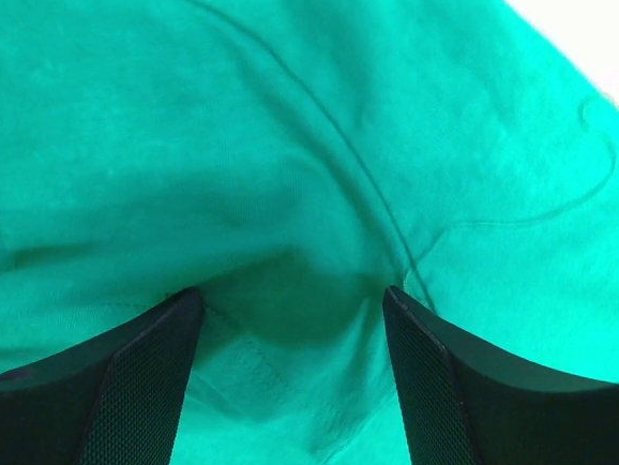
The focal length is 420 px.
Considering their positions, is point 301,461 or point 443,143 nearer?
point 443,143

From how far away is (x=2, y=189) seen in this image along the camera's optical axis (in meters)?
0.124

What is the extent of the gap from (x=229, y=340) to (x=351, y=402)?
54 mm

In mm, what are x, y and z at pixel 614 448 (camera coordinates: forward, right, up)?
(43, 32, -22)

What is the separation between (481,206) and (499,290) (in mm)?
34

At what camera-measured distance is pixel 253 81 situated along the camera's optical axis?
131mm

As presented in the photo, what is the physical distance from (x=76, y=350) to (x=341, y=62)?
0.352ft

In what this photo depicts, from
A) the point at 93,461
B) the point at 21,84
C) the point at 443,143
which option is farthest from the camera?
the point at 443,143

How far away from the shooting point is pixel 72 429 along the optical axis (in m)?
0.068

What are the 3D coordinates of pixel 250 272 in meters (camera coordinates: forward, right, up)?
(0.143, -0.020, -0.014)

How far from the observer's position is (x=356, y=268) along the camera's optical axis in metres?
0.149

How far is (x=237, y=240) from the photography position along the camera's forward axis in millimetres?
139

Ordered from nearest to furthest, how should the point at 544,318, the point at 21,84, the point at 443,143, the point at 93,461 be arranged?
1. the point at 93,461
2. the point at 21,84
3. the point at 443,143
4. the point at 544,318

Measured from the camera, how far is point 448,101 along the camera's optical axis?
139 mm

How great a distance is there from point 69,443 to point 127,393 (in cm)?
2.2

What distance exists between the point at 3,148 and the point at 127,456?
0.095 m

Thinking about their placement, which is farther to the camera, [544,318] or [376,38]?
[544,318]

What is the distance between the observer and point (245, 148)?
5.26 inches

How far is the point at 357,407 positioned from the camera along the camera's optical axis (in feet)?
0.532

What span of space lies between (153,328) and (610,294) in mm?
171

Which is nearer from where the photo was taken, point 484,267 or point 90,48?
point 90,48

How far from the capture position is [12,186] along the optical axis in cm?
12.4

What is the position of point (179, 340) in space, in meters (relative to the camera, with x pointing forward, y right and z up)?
(0.125, -0.039, -0.032)
